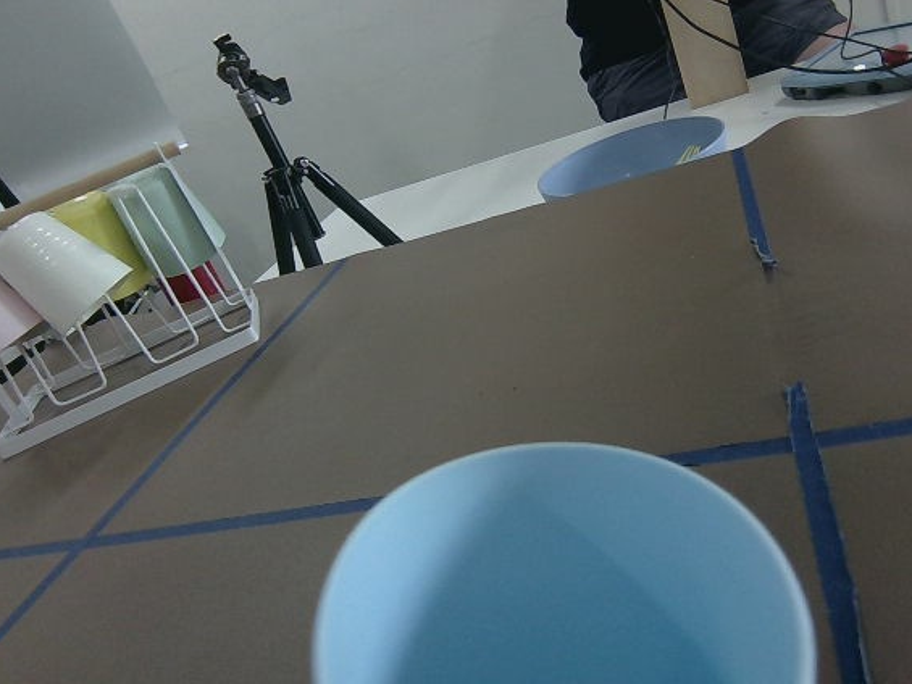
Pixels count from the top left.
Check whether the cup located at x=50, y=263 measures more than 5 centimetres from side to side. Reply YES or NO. YES
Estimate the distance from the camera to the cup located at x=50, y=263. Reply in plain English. 58.2 centimetres, roughly.
